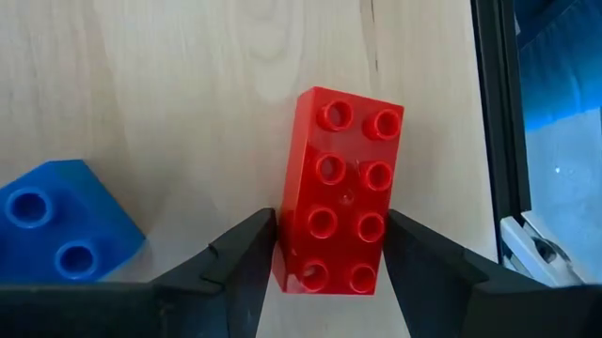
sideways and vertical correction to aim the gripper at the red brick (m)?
right by 0.002 metres, then up by 0.019 metres
